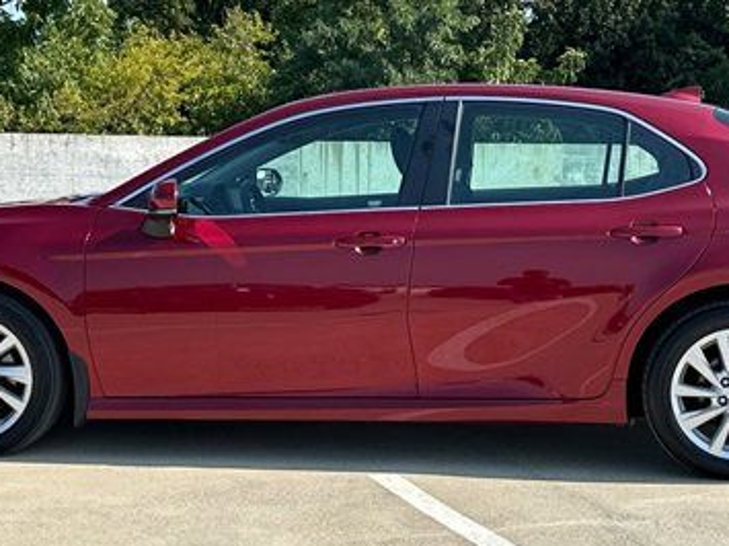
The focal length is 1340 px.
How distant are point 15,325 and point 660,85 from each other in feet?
87.7

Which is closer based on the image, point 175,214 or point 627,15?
point 175,214

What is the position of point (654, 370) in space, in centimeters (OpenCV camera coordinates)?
(115, 39, 530)

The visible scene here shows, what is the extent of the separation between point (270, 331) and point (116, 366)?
66 cm

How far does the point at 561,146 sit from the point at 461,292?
760mm

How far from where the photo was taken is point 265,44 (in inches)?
1291

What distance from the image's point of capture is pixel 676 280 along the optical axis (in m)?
5.25

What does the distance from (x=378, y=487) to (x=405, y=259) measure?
0.90 meters

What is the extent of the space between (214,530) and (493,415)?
1.31 m

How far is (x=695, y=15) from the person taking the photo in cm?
3169

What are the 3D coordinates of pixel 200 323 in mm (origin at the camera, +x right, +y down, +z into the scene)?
(-662, 203, 5442)

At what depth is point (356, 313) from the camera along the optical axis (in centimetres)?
538

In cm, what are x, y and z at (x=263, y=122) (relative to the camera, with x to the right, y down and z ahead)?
(-42, -63, 566)

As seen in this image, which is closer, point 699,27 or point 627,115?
point 627,115

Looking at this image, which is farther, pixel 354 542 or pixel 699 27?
pixel 699 27

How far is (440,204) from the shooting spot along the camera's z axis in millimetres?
5441

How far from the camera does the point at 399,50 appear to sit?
25.1 metres

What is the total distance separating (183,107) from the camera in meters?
27.3

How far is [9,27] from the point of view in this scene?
24.5 m

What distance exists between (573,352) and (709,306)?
1.85ft

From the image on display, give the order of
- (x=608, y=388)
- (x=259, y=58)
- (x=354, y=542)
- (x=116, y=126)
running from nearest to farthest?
1. (x=354, y=542)
2. (x=608, y=388)
3. (x=116, y=126)
4. (x=259, y=58)

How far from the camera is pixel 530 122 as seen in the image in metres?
5.56

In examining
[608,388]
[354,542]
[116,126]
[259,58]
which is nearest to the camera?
[354,542]
